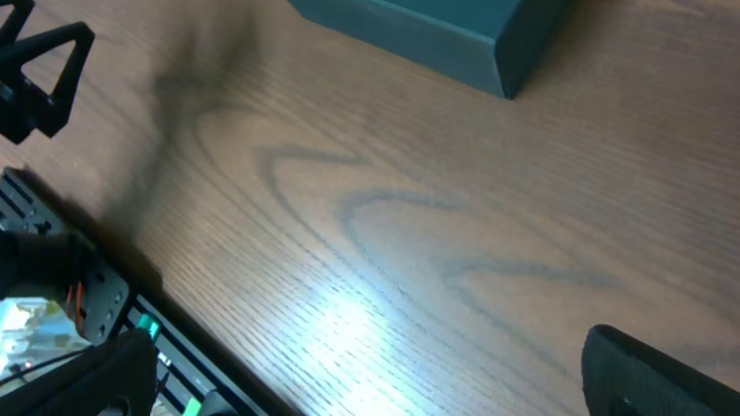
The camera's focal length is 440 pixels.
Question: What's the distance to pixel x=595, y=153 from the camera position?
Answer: 291 millimeters

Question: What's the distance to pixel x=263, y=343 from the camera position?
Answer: 368 millimeters

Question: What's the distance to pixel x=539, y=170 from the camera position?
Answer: 304 millimeters

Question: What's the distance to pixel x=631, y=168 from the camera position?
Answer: 282 millimeters

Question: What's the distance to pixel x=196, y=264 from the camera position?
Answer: 411 millimeters

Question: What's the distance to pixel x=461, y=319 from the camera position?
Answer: 308 millimeters

